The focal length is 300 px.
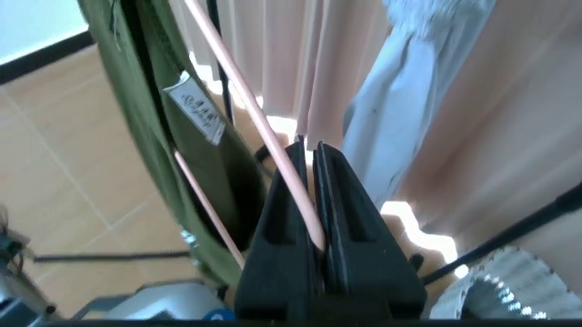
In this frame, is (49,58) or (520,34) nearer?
(520,34)

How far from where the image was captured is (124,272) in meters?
1.038

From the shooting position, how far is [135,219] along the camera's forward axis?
113.6cm

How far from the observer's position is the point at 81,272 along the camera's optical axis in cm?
103.8

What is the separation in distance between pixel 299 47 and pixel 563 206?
2.401ft

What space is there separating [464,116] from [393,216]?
47.8 cm

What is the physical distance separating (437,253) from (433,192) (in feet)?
0.727

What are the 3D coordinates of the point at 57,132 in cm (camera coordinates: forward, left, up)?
(135.9, 107.3, 15.3)

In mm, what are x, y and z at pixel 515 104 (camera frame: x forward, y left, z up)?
(645, -496, 135)

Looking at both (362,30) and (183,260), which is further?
(183,260)

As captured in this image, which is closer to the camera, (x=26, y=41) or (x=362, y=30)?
(x=362, y=30)

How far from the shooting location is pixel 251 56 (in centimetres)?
110.3

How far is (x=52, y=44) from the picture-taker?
1587 millimetres

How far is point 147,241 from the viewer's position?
1093 mm

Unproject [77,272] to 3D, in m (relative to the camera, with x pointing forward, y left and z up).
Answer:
(1.038, 0.749, -0.379)

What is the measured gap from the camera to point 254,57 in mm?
1104

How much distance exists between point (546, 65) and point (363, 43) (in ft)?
1.261

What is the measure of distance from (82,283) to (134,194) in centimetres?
35.2

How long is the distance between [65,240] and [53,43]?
3.820ft

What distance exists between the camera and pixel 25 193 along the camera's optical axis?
47.00 inches

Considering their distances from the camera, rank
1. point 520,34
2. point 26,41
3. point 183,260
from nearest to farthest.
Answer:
1. point 520,34
2. point 183,260
3. point 26,41

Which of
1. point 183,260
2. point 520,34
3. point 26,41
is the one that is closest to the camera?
point 520,34

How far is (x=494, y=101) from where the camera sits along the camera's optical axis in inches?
26.08
